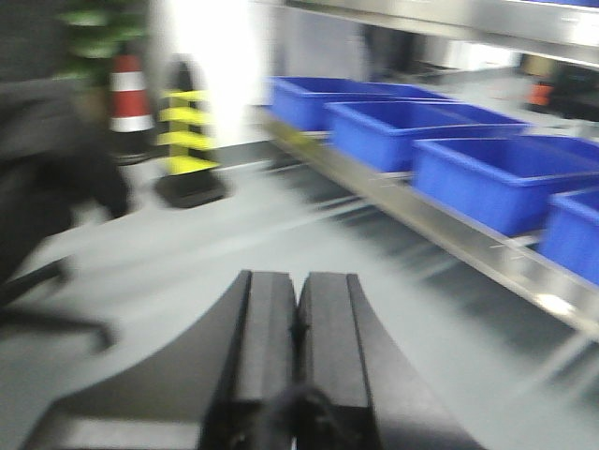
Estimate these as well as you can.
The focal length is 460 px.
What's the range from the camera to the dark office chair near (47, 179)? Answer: The dark office chair near (47, 179) lies at roughly 3.1 feet from the camera.
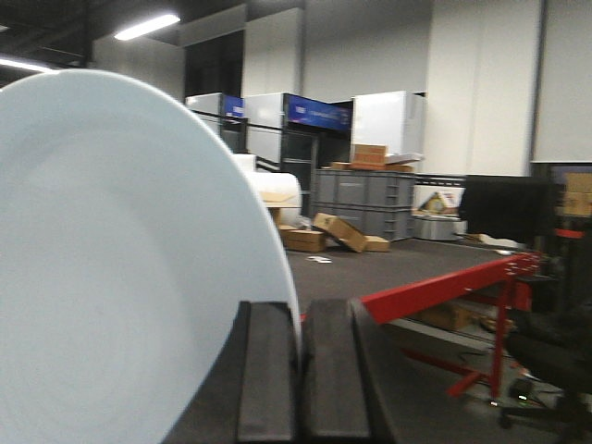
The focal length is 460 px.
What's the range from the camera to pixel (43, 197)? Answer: Pixel (43, 197) lies at roughly 0.6 feet from the camera.
